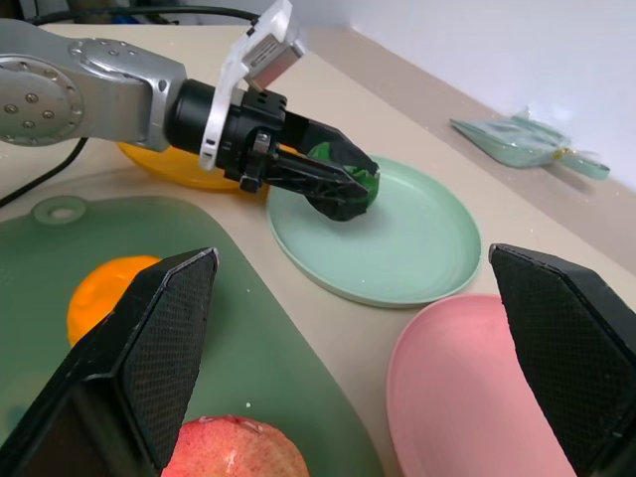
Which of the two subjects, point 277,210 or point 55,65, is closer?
point 55,65

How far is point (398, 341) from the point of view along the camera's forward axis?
25.4 cm

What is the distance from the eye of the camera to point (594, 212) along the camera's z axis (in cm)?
47.2

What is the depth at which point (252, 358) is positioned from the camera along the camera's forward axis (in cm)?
24.5

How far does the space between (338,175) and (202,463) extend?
0.651 feet

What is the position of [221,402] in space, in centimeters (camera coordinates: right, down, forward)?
(-5.2, 9.4, 22.0)

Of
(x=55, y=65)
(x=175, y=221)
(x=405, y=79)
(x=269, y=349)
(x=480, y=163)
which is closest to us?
(x=55, y=65)

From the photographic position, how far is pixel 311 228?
33.9cm

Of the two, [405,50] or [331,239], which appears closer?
[331,239]

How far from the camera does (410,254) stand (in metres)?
0.335

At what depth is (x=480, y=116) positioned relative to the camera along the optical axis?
25.02 inches

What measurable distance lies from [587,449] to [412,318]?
20.8cm

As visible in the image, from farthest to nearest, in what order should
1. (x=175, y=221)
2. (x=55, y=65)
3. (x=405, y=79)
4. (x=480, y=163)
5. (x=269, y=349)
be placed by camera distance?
(x=405, y=79) > (x=480, y=163) > (x=175, y=221) > (x=269, y=349) > (x=55, y=65)

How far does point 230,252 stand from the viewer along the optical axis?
304 millimetres

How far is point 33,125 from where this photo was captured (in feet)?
0.720

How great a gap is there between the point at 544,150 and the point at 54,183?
583 mm

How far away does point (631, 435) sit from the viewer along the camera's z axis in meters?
0.057

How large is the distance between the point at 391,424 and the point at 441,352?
0.075 metres

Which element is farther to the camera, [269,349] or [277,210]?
[277,210]

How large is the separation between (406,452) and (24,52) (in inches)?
11.36

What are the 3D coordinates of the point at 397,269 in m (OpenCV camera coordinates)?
(0.069, 0.026, 0.318)

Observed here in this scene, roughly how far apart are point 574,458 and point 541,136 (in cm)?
60.1

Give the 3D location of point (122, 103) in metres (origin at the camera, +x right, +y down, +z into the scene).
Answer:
(-0.113, -0.080, 0.232)
